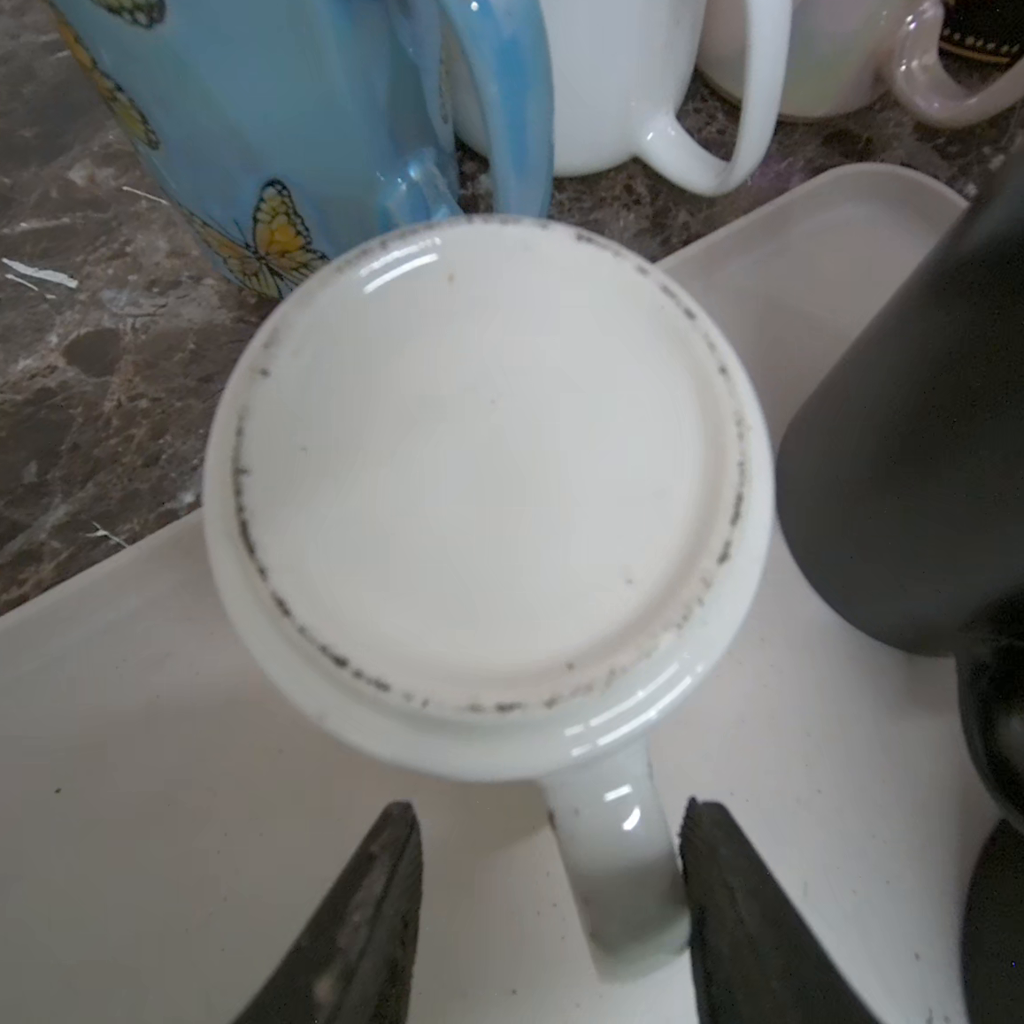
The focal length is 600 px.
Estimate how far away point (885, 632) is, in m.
0.152
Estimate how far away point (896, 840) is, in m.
0.142
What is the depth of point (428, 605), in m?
0.076
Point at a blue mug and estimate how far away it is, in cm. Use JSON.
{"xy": [268, 77], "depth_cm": 12.4}
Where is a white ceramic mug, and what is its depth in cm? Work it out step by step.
Position in the image: (486, 502)
Opposite edges: (371, 754), (726, 344)
Apparent size = √((726 - 371)² + (754 - 344)²) = 542 px
True size ≈ 7.2 cm
Depth = focal length · true size / apparent size = 600 · 7.2 / 542 = 8.0 cm
